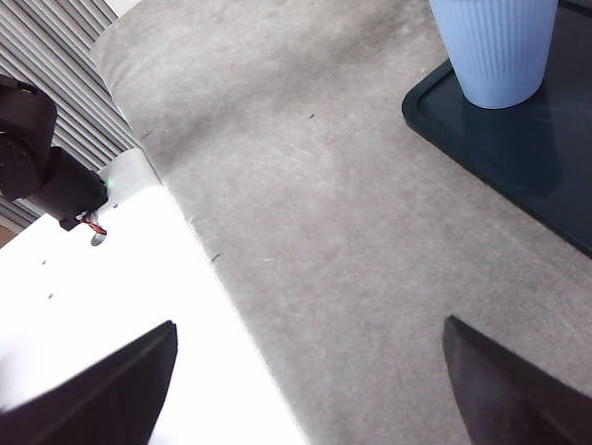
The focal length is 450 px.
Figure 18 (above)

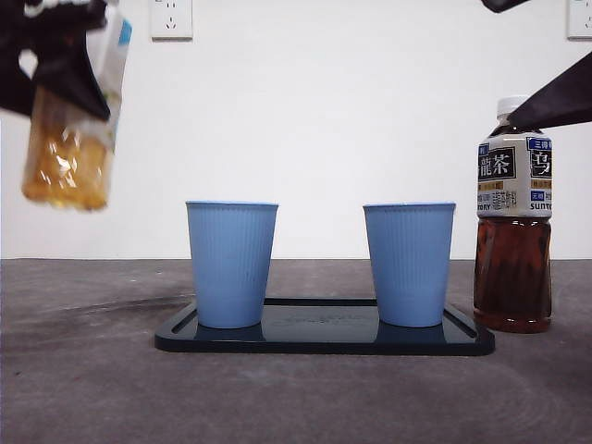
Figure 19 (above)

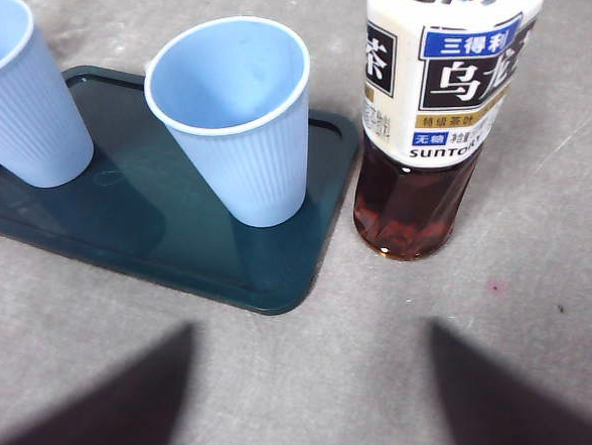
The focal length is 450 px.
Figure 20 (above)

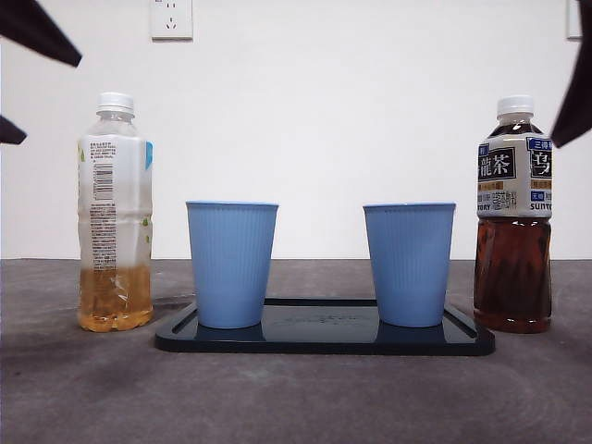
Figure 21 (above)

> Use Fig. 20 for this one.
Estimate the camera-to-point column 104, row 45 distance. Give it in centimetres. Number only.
43.2
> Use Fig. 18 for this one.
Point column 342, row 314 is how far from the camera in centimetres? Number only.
30.5
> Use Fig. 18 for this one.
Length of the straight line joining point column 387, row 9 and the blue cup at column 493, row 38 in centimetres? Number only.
21.6
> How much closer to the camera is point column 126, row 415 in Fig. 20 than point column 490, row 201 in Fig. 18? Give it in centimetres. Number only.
22.1
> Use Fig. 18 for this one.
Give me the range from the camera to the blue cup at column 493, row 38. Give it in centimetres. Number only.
27.4
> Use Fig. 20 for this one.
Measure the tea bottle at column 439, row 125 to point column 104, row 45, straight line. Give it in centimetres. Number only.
36.6
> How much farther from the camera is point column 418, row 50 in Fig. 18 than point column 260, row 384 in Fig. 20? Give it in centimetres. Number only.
14.9
